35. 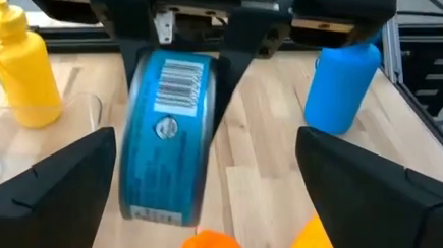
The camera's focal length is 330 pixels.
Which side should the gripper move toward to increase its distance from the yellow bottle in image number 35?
Right
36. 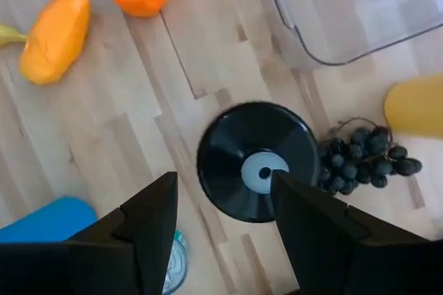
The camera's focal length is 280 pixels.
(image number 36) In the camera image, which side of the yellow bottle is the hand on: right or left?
Left
